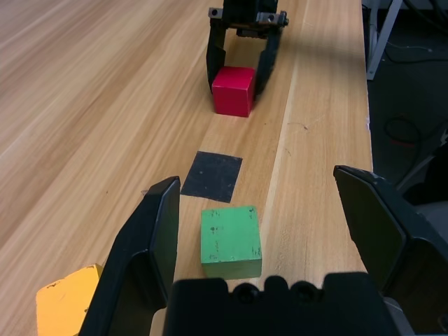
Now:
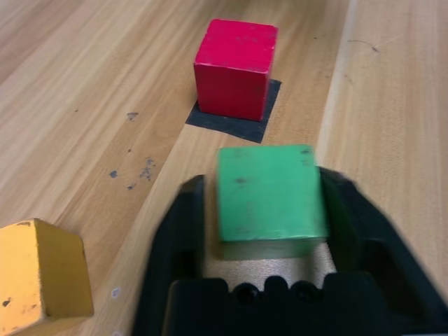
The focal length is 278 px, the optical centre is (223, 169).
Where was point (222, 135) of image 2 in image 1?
[204, 200]
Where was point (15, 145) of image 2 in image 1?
[69, 219]
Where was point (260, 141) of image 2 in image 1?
[229, 201]
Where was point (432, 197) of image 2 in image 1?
[341, 228]
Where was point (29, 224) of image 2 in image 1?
[93, 267]
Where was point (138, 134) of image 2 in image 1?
hidden
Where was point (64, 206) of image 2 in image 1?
[104, 257]
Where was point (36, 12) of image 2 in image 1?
[74, 124]
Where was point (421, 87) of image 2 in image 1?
[336, 153]
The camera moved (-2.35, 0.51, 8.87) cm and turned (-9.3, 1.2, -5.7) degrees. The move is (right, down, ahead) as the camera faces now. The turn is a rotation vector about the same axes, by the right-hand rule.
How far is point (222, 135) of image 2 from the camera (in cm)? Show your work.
In image 1: (204, 200)
Lens distortion: small
Corrected for the turn = (204, 200) rotated by (9.3, -1.2, 5.7) degrees = (197, 152)
Parallax in x = 197 - 222 = -25 px
Pixels from centre = 197 - 223 = -26 px
Depth = (focal length · move right - pixels from centre · move ahead) / parallax = (278 · (-2.35) - (-26) · 8.87) / (-25) = (-653.3 - (-230.62)) / (-25) = -422.68 / (-25) = 16.9 cm
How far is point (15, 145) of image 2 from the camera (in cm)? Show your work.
In image 1: (69, 219)
Lens distortion: small
Corrected for the turn = (69, 219) rotated by (9.3, -1.2, 5.7) degrees = (61, 158)
Parallax in x = 61 - 15 = 46 px
Pixels from centre = 61 - 223 = -162 px
Depth = (focal length · move right - pixels from centre · move ahead) / parallax = (278 · (-2.35) - (-162) · 8.87) / 46 = (-653.3 - (-1436.94)) / 46 = 783.64 / 46 = 17.0 cm
